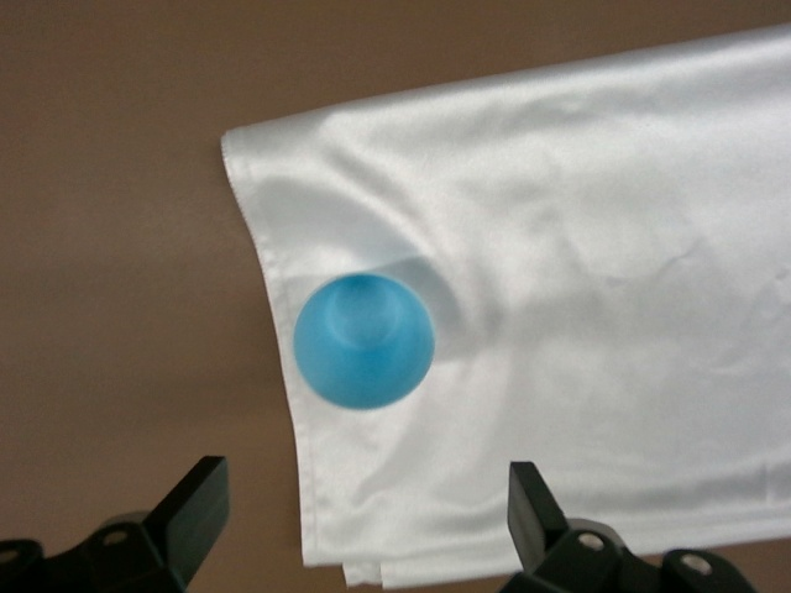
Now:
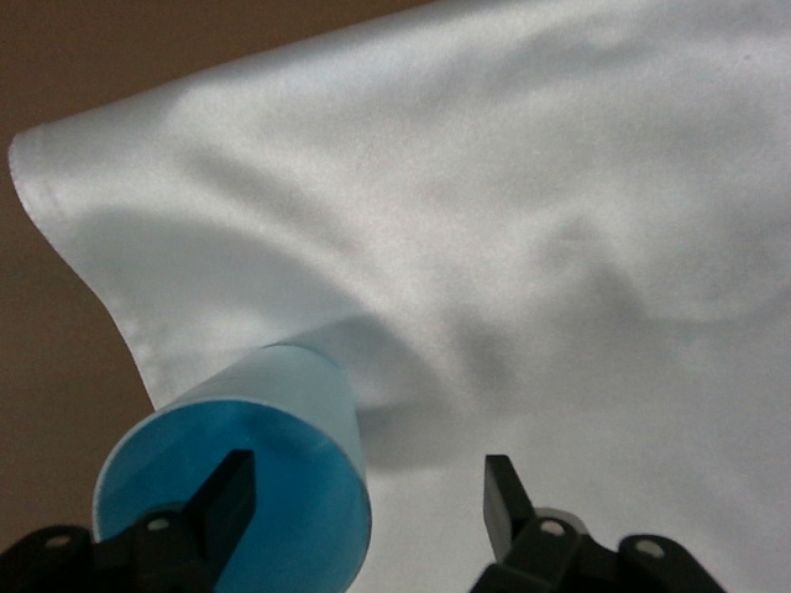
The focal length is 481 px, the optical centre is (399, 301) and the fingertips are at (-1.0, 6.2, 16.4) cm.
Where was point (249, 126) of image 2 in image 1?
[364, 138]
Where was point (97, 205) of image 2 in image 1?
[272, 176]
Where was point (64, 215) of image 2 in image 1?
[252, 180]
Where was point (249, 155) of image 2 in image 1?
[361, 154]
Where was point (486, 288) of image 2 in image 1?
[493, 246]
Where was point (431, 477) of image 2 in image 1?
[452, 367]
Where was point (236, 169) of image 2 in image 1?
[354, 162]
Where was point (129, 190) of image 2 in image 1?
[293, 169]
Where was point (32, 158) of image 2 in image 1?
[238, 145]
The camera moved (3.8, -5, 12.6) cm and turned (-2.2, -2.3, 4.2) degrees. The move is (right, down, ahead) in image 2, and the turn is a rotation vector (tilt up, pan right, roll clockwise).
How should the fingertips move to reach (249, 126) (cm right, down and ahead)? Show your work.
In image 1: (364, 138)
Lens distortion: small
Without the rotation = (364, 138) rotated by (2.2, 2.3, -4.2) degrees = (370, 120)
Parallax in x = 370 - 249 = 121 px
Pixels from centre = 370 - 399 = -29 px
Depth = (focal length * move right - pixels from centre * move ahead) / parallax = (481 * 3.8 - (-29) * 12.6) / 121 = (1827.8 - (-365.4)) / 121 = 2193.2 / 121 = 18.1 cm
Right of the camera = (x - centre x) * depth / focal length = (249 - 399) * 18.1 / 481 = -5.6 cm
Down from the camera = (y - centre y) * depth / focal length = (126 - 301) * 18.1 / 481 = -6.6 cm
Offset = (right, down, depth) - fingertips = (-5.6, -6.6, 18.1) - (-1.0, 6.2, 16.4) = (-4.6, -12.8, 1.7) cm
Is that point where the fingertips would close? no
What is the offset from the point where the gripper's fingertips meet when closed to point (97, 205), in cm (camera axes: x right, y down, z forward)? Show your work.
In image 1: (272, 176)
Lens distortion: small
Without the rotation = (272, 176) rotated by (2.2, 2.3, -4.2) degrees = (282, 166)
Parallax in x = 282 - 97 = 185 px
Pixels from centre = 282 - 399 = -117 px
Depth = (focal length * move right - pixels from centre * move ahead) / parallax = (481 * 3.8 - (-117) * 12.6) / 185 = (1827.8 - (-1474.2)) / 185 = 3302 / 185 = 17.8 cm
Right of the camera = (x - centre x) * depth / focal length = (97 - 399) * 17.8 / 481 = -11.2 cm
Down from the camera = (y - centre y) * depth / focal length = (205 - 301) * 17.8 / 481 = -3.6 cm
Offset = (right, down, depth) - fingertips = (-11.2, -3.6, 17.8) - (-1.0, 6.2, 16.4) = (-10.2, -9.8, 1.4) cm
Is that point where the fingertips would close? no
